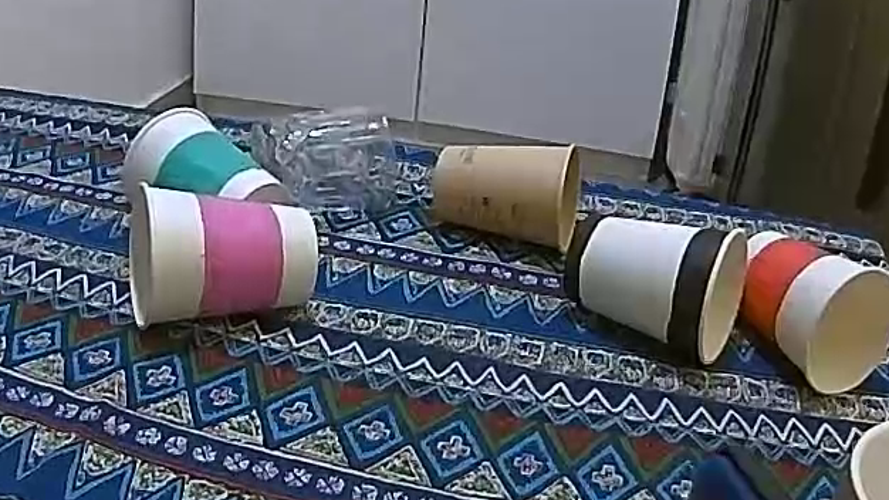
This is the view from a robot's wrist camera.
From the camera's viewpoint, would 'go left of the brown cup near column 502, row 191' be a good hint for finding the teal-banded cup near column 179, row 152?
yes
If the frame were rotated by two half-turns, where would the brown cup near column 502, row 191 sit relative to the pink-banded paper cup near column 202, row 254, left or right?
right
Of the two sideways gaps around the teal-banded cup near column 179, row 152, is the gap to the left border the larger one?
no
